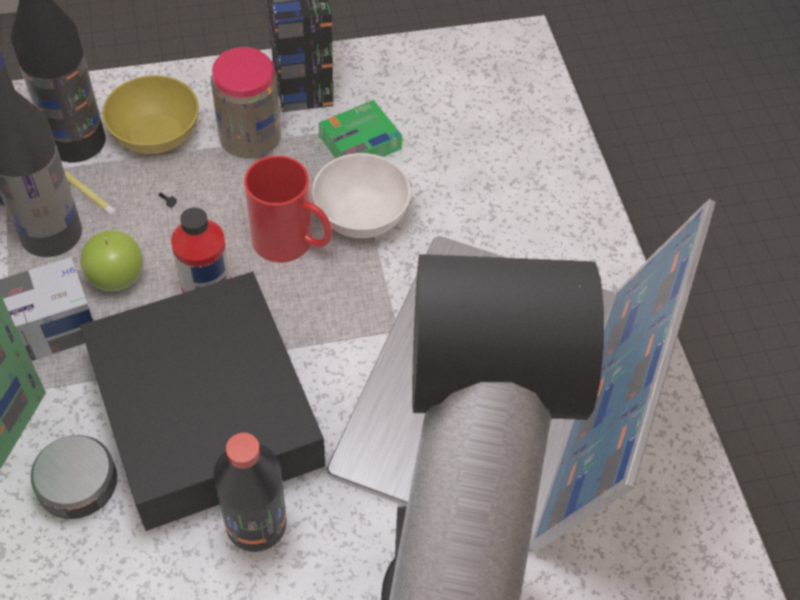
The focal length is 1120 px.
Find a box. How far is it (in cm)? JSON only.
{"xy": [360, 132], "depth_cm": 145.4}
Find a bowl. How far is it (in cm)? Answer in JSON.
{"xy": [151, 113], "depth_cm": 149.1}
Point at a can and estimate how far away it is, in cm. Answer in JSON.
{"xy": [74, 476], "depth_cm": 116.5}
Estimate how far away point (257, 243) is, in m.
1.354
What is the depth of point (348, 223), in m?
1.401
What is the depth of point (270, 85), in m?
1.382
